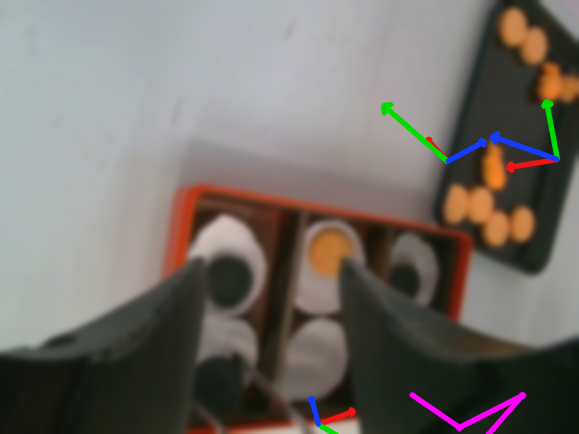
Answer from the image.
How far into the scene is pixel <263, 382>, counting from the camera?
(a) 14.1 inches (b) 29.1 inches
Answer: (a)
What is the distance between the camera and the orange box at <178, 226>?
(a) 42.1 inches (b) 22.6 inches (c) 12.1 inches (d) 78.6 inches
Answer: (c)
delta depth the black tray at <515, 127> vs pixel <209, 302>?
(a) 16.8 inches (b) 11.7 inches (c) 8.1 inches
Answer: (c)
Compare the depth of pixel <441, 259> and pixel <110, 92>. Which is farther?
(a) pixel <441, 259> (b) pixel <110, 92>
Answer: (a)
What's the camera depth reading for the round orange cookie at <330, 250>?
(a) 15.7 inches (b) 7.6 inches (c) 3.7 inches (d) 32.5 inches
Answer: (a)
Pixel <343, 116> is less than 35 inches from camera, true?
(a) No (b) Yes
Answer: (b)
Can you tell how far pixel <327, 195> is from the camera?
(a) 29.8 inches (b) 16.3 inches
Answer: (b)
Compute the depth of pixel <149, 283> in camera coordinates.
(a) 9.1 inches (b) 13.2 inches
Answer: (b)
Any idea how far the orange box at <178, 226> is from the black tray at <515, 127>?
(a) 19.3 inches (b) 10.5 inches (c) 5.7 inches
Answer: (a)
